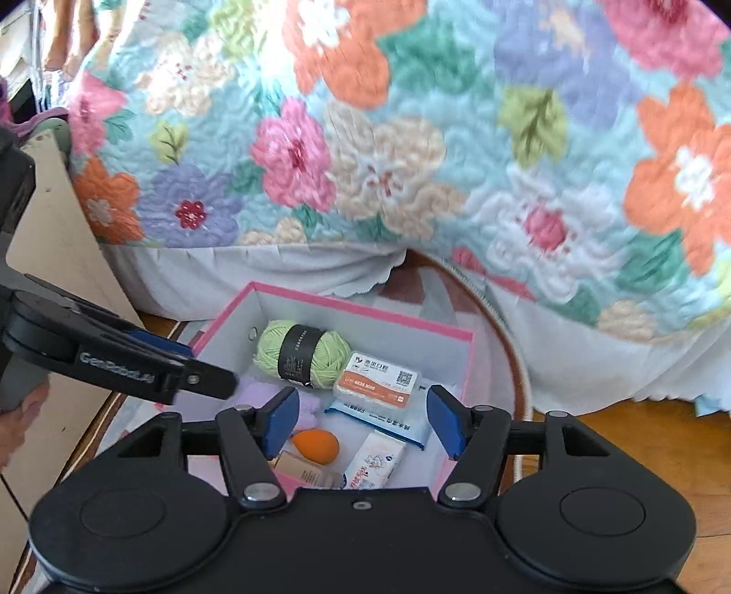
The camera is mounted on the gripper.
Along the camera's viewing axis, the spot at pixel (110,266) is 48 centimeters out.
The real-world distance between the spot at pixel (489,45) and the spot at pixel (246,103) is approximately 33 centimeters.
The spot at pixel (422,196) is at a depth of 31 centimeters.
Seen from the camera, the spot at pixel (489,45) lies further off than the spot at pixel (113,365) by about 7 centimeters.
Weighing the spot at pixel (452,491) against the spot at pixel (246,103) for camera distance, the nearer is the spot at pixel (452,491).
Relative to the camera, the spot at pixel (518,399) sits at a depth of 37 centimeters.
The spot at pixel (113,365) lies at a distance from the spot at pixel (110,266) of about 53 centimeters.
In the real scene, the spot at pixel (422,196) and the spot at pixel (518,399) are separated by 26 centimeters, point to point.
